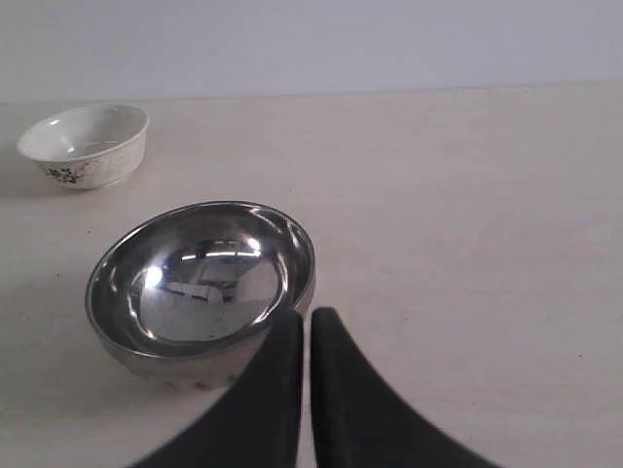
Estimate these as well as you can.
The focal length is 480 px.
The arm's lateral step to align the jaws with the white bowl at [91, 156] is 0.198m to the left.
The estimated depth of the white bowl from the camera is 0.448m.
